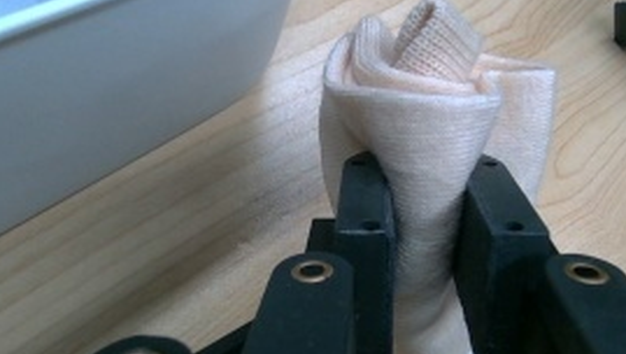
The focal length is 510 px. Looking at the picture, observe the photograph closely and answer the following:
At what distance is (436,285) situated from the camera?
0.309 feet

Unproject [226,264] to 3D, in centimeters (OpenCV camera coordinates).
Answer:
(-2.5, 2.6, 15.4)

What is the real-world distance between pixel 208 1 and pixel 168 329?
0.285 feet

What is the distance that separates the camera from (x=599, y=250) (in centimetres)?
18.3

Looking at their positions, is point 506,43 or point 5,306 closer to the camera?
point 5,306

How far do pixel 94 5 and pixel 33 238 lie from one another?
82 millimetres

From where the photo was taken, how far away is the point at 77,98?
0.11 m

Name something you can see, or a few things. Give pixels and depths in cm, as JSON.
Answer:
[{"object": "rolled beige cloth", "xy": [436, 105], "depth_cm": 7.8}]

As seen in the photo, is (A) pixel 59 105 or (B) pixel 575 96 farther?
(B) pixel 575 96

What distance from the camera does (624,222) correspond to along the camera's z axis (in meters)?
0.19

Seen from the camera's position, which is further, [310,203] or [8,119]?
[310,203]

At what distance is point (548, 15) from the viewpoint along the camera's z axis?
237 millimetres

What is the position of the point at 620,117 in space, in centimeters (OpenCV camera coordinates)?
(14.2, -2.7, 21.7)

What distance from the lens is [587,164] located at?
20.0 cm

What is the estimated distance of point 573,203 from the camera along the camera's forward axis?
7.49 inches

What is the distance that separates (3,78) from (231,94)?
3.19 inches

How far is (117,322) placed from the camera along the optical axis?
0.463 ft

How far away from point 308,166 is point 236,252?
3.8 centimetres
